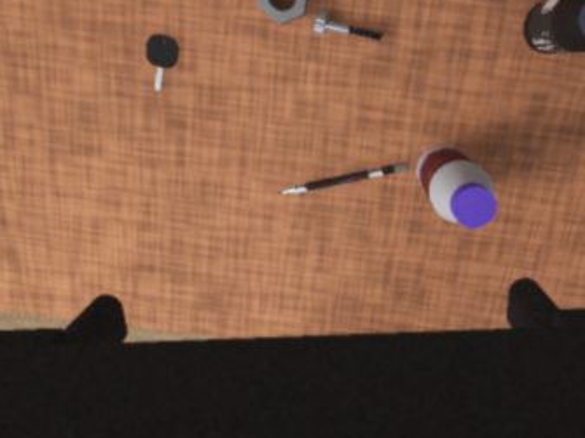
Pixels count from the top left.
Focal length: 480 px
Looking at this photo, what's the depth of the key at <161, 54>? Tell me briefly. The key at <161, 54> sits 0.431 metres from the camera.
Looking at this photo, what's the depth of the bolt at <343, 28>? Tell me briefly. The bolt at <343, 28> sits 0.396 metres from the camera.
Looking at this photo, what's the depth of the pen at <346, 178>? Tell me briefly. The pen at <346, 178> sits 0.441 metres from the camera.
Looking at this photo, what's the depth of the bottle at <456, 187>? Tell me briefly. The bottle at <456, 187> sits 0.333 metres from the camera.
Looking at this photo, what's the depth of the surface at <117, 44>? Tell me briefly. The surface at <117, 44> sits 0.436 metres from the camera.
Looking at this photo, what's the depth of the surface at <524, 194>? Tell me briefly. The surface at <524, 194> sits 0.433 metres from the camera.
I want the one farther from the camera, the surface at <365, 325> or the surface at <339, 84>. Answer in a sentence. Ranking the surface at <365, 325> and the surface at <339, 84> by depth, the farther comes out as the surface at <365, 325>.
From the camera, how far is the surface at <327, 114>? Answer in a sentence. The z-distance from the camera to the surface at <327, 114> is 0.433 metres.
